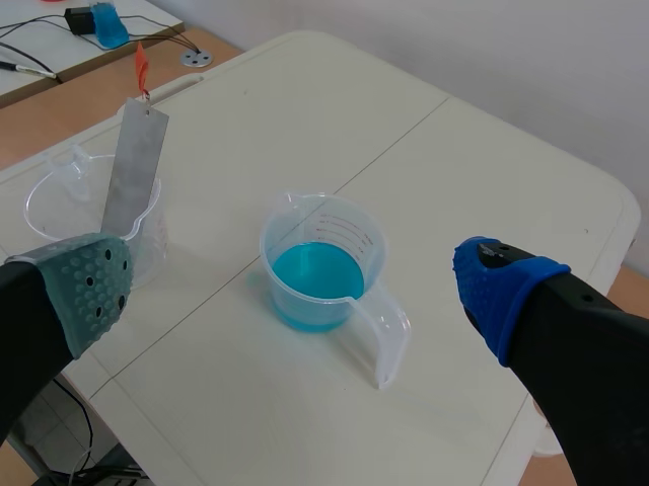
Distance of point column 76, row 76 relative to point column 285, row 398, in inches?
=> Looks like 35.9 inches.
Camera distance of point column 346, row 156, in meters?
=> About 0.461 meters from the camera.
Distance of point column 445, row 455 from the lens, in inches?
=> Approximately 11.3 inches.
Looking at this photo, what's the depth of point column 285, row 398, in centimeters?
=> Close to 30.2 centimeters.
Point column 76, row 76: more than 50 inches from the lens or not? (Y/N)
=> N
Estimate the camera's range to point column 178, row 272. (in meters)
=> Point column 178, row 272 sits about 0.357 meters away.
